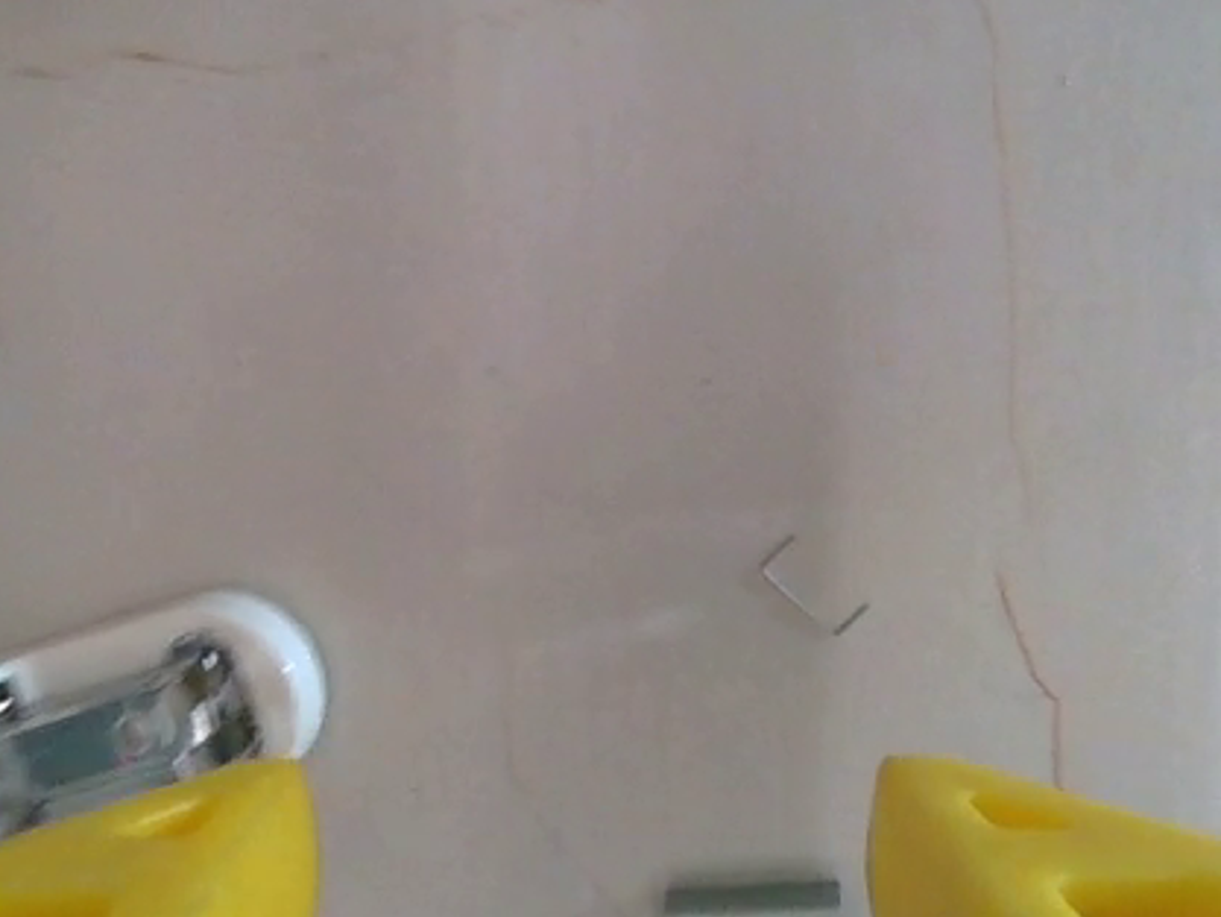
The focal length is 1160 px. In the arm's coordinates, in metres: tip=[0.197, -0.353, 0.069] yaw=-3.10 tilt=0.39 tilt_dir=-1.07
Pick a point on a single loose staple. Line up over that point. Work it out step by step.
Single loose staple: at (812, 587)
Spot straight below the gripper: (665, 623)
Gap right in the image ≈ 0.018 m
Gap up in the image ≈ 0.006 m
Image right, in the arm's axes = (cos(yaw), sin(yaw)) = (cos(-3.10), sin(-3.10)) = (-0.999, -0.042)
Image up, in the arm's axes = (-sin(yaw), cos(yaw)) = (0.042, -0.999)
Move = gap right * image right + gap up * image up = 0.018 * (-0.999, -0.042) + 0.006 * (0.042, -0.999) = (-0.018, -0.007) m
Target = tip + move = (0.197, -0.353) + (-0.018, -0.007) = (0.179, -0.360) m
Distance to move = sqrt((-0.018)^2 + (-0.007)^2) = 0.019 m
Already lined up (within 0.02 m)? 0.019 < 0.02, so yes
